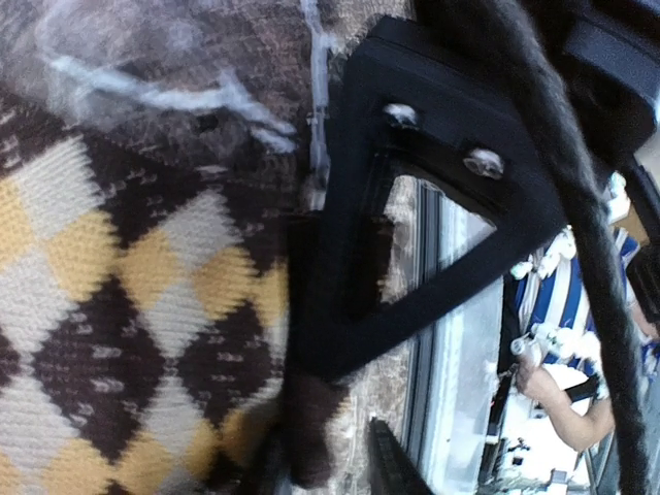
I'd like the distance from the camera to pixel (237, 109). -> about 8.4 cm
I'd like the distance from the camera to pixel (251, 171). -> about 8.9 cm
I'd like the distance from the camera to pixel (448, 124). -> about 6.3 cm
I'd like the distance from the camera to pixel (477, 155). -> about 6.2 cm
